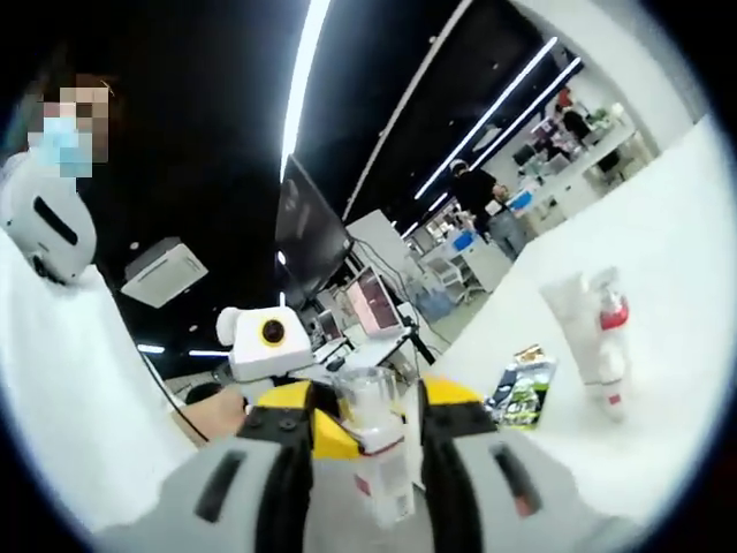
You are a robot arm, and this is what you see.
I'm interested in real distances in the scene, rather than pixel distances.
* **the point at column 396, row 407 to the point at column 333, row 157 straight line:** 318.8 cm
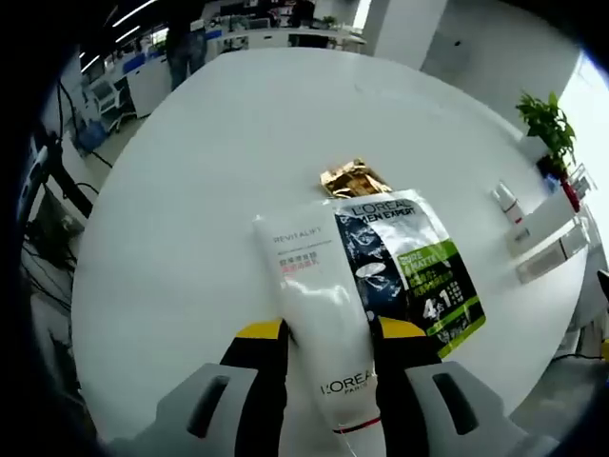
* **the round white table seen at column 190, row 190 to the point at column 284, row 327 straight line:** 15.7 cm
